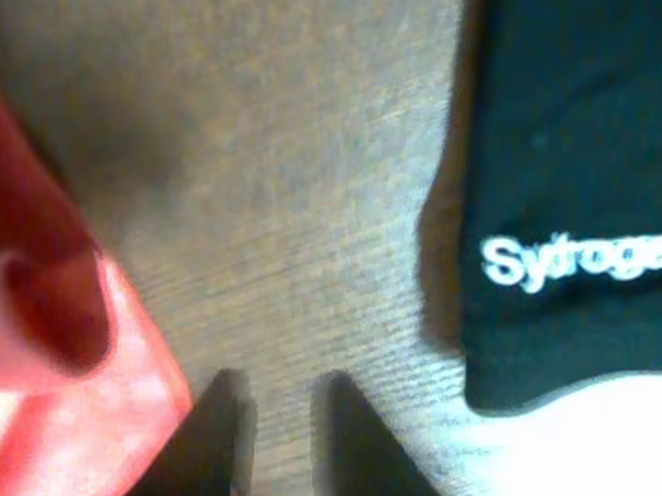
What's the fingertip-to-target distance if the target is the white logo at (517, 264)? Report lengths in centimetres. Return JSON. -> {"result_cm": 5.9}
